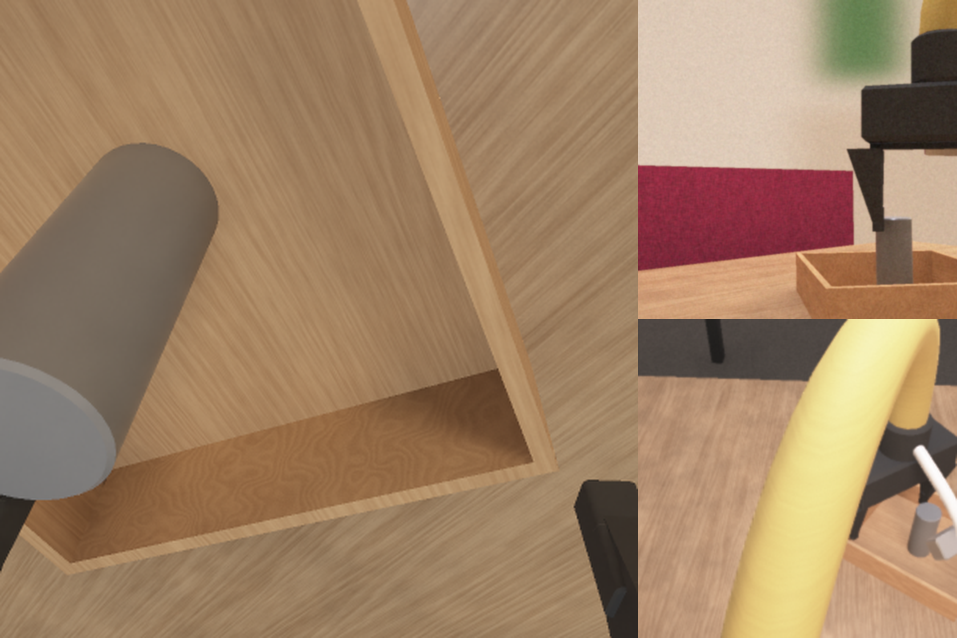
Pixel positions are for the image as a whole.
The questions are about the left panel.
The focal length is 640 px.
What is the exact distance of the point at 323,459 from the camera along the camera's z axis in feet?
0.672

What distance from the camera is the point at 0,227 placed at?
18.6cm

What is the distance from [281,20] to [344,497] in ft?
0.426

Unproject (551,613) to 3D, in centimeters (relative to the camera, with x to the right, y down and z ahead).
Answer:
(10.7, 13.6, 29.5)

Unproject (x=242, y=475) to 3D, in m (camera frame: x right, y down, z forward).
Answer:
(-0.025, 0.052, 0.216)

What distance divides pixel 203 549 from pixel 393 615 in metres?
0.098

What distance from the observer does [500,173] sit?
0.164 m

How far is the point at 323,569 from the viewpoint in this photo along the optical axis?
0.287 meters

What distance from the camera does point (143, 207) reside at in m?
0.142

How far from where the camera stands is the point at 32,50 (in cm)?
15.3

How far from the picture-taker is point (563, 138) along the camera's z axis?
157 mm

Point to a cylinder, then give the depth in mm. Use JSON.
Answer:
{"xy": [68, 333], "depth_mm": 108}

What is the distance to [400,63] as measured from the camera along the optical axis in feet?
0.359

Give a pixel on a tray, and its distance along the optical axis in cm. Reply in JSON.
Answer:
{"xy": [301, 166], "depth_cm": 16.5}
